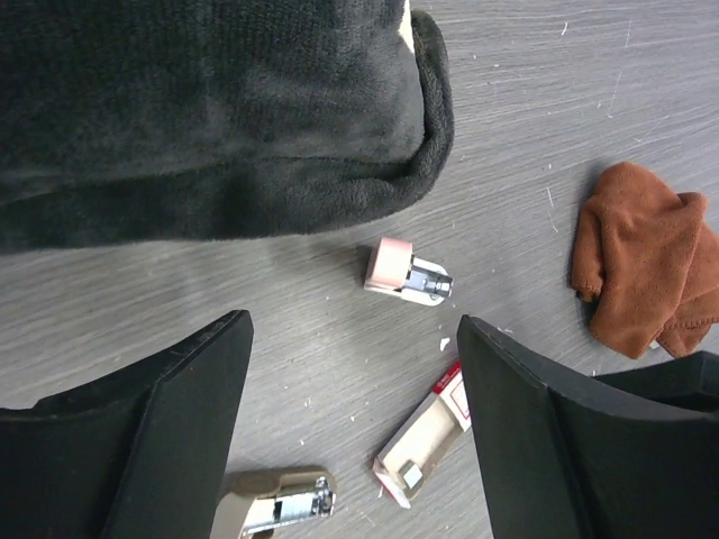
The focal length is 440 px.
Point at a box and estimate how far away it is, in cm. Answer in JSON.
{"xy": [402, 466], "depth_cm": 29.2}
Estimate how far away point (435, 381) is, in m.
0.30
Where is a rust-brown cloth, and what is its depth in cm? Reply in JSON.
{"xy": [645, 261], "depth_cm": 35.9}
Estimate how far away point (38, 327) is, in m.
0.19
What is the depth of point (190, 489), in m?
0.09
